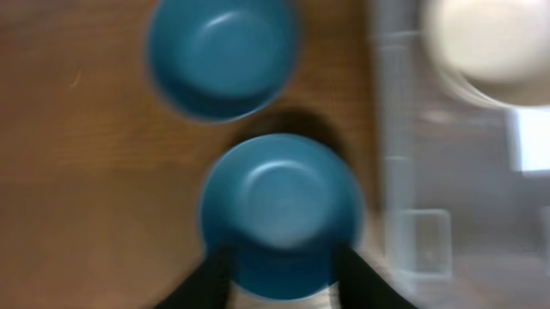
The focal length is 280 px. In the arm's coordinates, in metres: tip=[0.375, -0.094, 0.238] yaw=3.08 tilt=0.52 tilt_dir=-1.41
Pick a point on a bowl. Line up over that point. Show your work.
Bowl: pixel (281, 201)
Where the gripper would land: (301, 192)
Offset right in the image ≈ -0.023 m
Offset up in the image ≈ -0.011 m
Image right, in the arm's axes = (cos(yaw), sin(yaw)) = (cos(3.08), sin(3.08)) = (-0.998, 0.062)
Image up, in the arm's axes = (-sin(yaw), cos(yaw)) = (-0.062, -0.998)
Move = offset right * image right + offset up * image up = -0.023 * (-0.998, 0.062) + (-0.011) * (-0.062, -0.998) = (0.024, 0.010) m
Target = tip + move = (0.375, -0.094) + (0.024, 0.010) = (0.399, -0.084) m
Length of the move = sqrt(0.024^2 + 0.010^2) = 0.026 m
Lined up before the move (within 0.02 m)? 0.026 >= 0.02, so no
